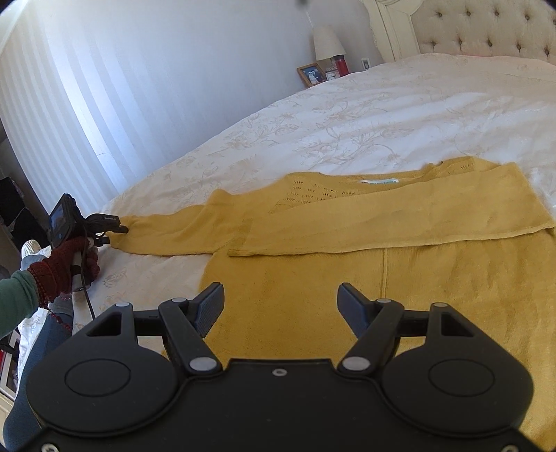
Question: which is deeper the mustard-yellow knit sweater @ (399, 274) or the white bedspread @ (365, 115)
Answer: the white bedspread

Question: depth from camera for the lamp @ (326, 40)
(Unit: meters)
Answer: 1.320 meters

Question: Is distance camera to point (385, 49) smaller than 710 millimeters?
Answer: no

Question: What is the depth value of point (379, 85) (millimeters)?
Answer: 689 millimeters

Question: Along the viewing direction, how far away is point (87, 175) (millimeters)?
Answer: 1171 millimeters

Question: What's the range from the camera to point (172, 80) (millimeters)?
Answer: 1166 millimeters

